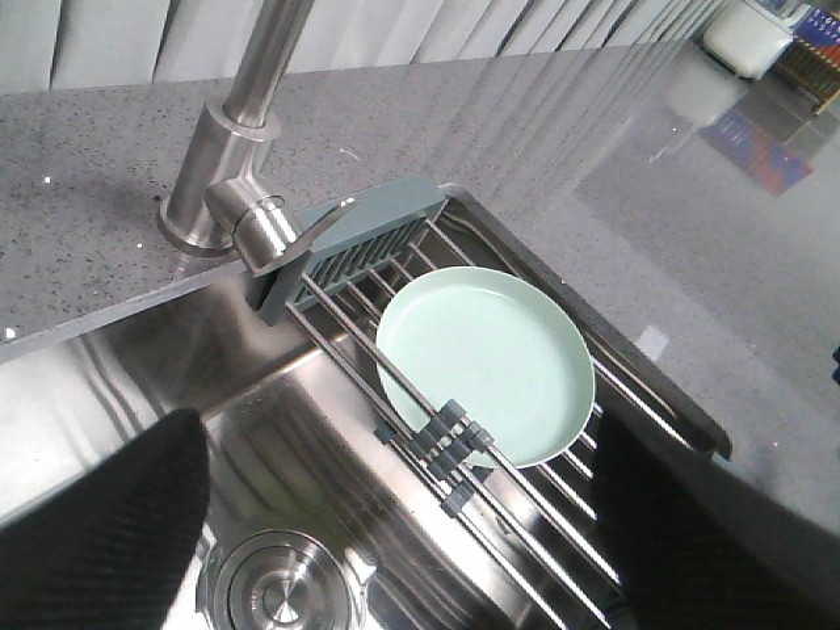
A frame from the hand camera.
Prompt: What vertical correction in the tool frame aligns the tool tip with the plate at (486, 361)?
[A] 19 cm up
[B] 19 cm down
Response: B

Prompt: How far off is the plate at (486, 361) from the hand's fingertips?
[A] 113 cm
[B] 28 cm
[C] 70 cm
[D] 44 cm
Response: D

